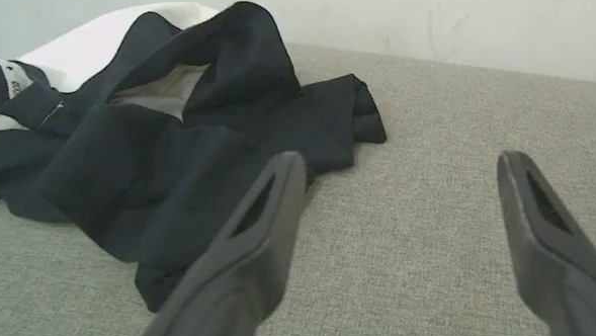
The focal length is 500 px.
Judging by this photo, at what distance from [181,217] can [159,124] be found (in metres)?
0.077

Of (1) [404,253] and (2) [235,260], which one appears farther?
(1) [404,253]

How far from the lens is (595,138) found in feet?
1.119

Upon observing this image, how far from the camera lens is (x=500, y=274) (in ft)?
0.846

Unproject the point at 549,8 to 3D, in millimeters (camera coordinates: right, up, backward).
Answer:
(295, 187, -532)

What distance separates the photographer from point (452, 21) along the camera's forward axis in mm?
590

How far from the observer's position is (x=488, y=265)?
263 millimetres

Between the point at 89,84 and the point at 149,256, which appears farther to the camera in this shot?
the point at 89,84

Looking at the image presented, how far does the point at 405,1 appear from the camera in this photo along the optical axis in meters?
0.596

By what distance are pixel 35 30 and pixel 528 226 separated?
2.977 ft

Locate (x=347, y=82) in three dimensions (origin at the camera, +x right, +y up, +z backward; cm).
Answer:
(3.3, 6.0, -35.3)

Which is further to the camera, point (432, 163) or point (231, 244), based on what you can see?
point (432, 163)

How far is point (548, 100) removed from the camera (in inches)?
15.48

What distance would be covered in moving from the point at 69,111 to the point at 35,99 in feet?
0.077

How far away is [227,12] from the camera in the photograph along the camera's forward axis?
32.1 centimetres

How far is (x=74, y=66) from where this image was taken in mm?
404

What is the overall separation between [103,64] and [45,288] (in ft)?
0.524

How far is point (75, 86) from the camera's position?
392 millimetres

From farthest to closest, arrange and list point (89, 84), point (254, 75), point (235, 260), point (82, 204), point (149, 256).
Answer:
point (89, 84) > point (254, 75) > point (82, 204) > point (149, 256) > point (235, 260)

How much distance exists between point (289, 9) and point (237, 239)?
2.031 feet

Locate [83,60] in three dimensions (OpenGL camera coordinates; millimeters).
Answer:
(-155, 81, -402)

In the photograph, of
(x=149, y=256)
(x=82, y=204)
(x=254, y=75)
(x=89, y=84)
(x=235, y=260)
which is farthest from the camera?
(x=89, y=84)

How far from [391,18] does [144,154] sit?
41.5cm
